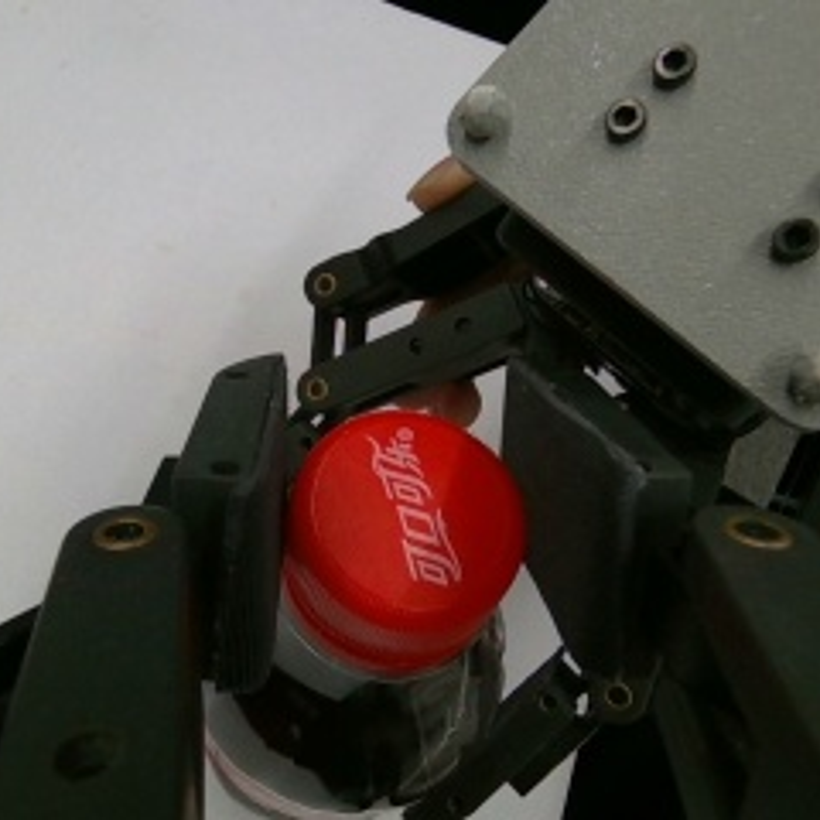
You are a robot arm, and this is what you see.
* **required jaw opening for the red cap:** 2.7 centimetres
* **closest between the red cap and the bottle:** the red cap
* **true distance the bottle near column 333, row 743 to the red cap near column 408, row 521:** 6.3 centimetres
